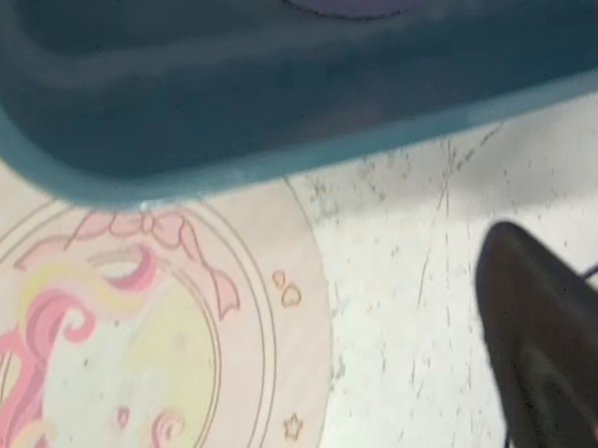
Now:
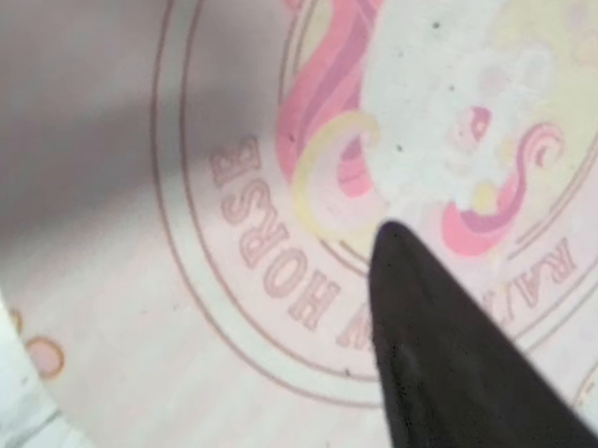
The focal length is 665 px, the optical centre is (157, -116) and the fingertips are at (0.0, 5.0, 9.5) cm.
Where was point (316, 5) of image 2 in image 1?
[10, 363]
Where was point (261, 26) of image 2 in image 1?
out of view
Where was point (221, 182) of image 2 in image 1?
out of view
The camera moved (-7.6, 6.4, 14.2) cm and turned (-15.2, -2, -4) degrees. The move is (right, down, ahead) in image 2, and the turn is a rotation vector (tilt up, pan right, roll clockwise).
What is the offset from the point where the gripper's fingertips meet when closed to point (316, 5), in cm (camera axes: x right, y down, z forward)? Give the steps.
Match in image 1: (10, 363)
Lens distortion: small
Without the rotation = (10, 363) rotated by (15.2, 2, 4) degrees = (29, 123)
Shift in x = 29 - 316 = -287 px
Pixels from centre = 29 - 157 = -128 px
Depth = (focal length * move right - pixels from centre * move ahead) / shift = (665 * (-7.6) - (-128) * 14.2) / (-287) = (-5054 - (-1817.6)) / (-287) = -3236.4 / (-287) = 11.3 cm
Right of the camera ≈ 2.7 cm
Down from the camera ≈ 1.9 cm
From the fingertips = (right, down, depth) - fingertips = (2.7, 1.9, 11.3) - (0.0, 5.0, 9.5) = (2.7, -3.1, 1.8) cm
Between the fingers? no
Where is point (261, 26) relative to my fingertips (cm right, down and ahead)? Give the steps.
Match in image 1: out of view, so can't triangulate
Depth ≈ 11.1 cm
Right of the camera ≈ 1.7 cm
Down from the camera ≈ 2.2 cm
From the fingertips = (right, down, depth) - fingertips = (1.7, 2.2, 11.1) - (0.0, 5.0, 9.5) = (1.7, -2.8, 1.6) cm
Between the fingers? no
